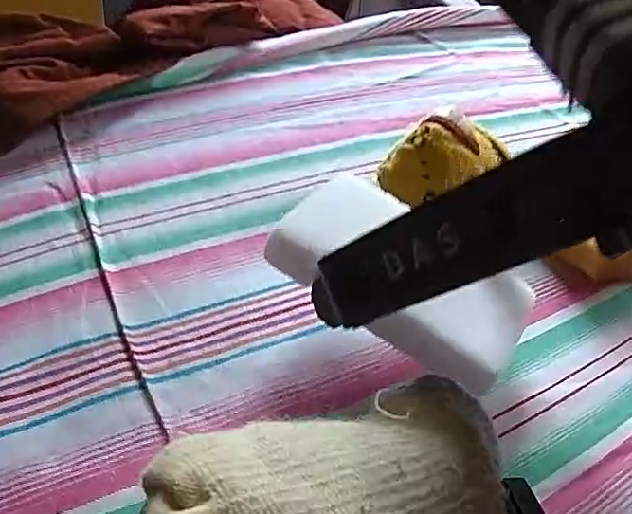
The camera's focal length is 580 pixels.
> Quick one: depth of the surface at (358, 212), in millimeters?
214 mm from the camera.
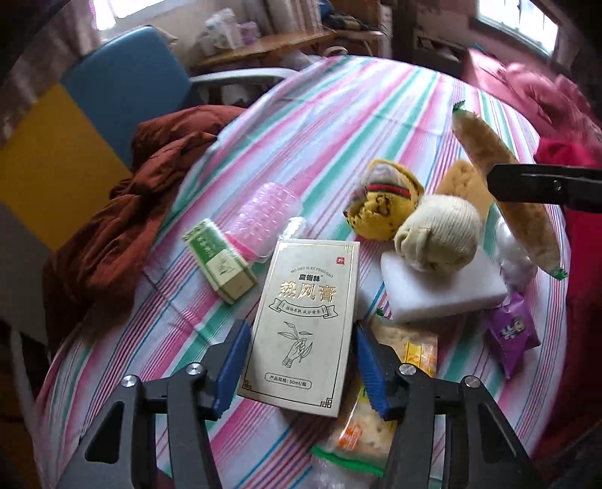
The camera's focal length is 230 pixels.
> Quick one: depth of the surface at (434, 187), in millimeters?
209 mm from the camera.
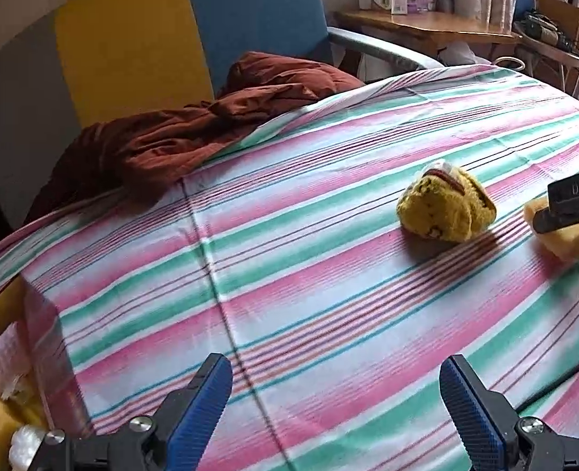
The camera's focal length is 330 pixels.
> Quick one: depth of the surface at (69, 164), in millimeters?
358 mm from the camera.
